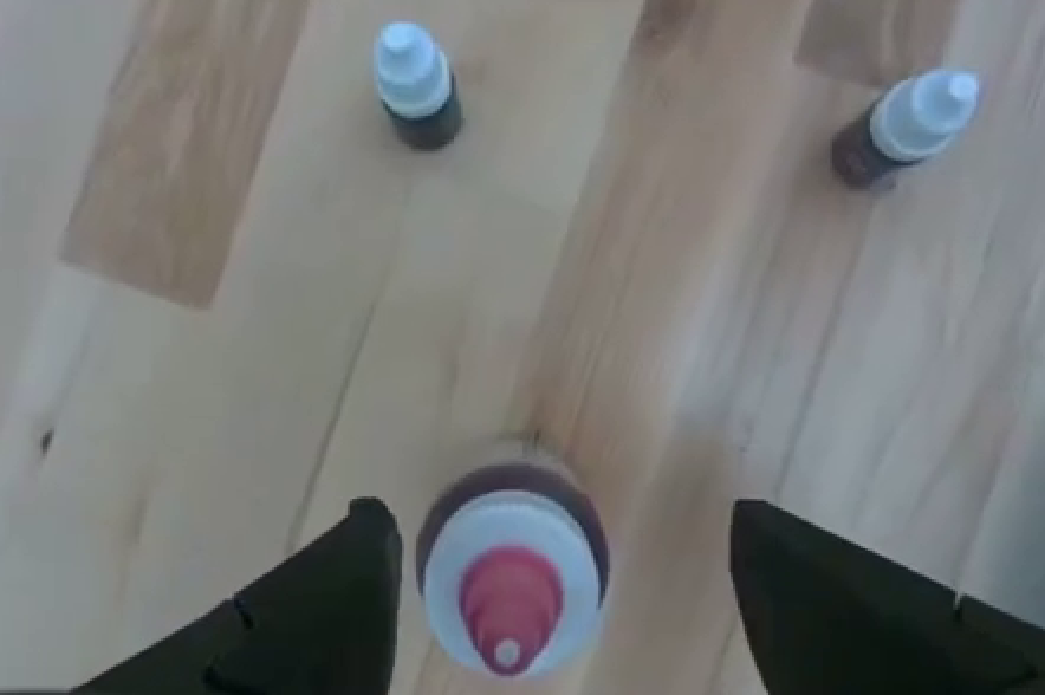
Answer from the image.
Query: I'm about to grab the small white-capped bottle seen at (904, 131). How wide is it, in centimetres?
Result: About 2 cm
